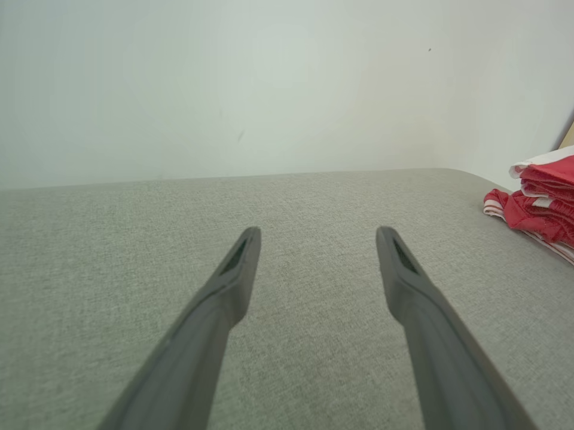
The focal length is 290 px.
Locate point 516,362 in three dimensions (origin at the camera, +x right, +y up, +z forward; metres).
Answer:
(0.126, -0.082, 0.148)

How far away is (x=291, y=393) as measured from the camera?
0.382 feet

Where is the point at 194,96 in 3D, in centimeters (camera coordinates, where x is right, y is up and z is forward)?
(-13.0, 16.6, 41.6)

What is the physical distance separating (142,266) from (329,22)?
454mm

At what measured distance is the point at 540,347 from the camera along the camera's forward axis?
0.523 feet

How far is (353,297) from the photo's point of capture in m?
0.167

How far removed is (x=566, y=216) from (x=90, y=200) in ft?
1.406

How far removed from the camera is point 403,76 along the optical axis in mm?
519

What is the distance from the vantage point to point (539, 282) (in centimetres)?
21.9

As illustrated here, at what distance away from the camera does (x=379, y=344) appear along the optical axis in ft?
0.466

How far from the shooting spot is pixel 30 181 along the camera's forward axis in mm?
381

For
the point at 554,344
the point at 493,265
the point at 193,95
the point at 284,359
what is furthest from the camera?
the point at 193,95

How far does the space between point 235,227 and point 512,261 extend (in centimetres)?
24.0

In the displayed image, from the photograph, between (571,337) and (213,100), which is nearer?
(571,337)

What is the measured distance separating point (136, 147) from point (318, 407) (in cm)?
41.1

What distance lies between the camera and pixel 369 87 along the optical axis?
1.690ft

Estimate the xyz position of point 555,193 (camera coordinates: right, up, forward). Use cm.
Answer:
(28.1, 2.3, 27.6)

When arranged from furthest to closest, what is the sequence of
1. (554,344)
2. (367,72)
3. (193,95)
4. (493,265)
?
(367,72), (193,95), (493,265), (554,344)

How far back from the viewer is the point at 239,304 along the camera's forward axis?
0.086 m

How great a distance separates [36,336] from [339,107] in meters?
0.501

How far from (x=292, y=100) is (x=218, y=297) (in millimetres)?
451

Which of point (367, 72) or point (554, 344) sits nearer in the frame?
point (554, 344)
